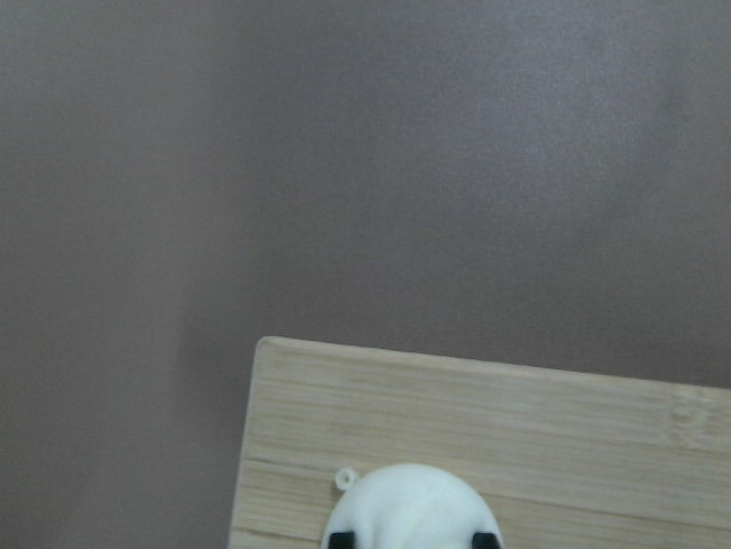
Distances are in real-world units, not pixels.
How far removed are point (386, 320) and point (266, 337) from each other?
45 mm

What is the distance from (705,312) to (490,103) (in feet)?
0.36

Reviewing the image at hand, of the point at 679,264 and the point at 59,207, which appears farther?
the point at 59,207

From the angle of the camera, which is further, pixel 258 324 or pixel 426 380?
pixel 258 324

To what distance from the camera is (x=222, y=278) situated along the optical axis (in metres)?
0.21

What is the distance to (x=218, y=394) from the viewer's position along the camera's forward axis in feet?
0.66

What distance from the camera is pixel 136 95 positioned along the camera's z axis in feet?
0.72

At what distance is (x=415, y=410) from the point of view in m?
0.18

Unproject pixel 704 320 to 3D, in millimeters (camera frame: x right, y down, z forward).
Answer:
(120, 17, 188)

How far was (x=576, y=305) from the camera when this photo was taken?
0.634 ft

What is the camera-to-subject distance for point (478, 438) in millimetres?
173

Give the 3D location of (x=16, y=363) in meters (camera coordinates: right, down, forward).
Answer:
(-0.141, 0.036, 0.211)

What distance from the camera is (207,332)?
0.20 metres

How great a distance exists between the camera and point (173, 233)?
21.2cm

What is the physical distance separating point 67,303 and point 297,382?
0.10m

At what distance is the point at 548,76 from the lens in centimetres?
20.5

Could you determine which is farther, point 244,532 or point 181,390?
point 181,390

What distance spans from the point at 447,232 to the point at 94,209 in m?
0.14

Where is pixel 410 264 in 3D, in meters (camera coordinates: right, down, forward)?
(0.017, -0.003, 0.201)

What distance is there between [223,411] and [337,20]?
162 millimetres

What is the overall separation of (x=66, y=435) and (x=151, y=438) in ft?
0.11
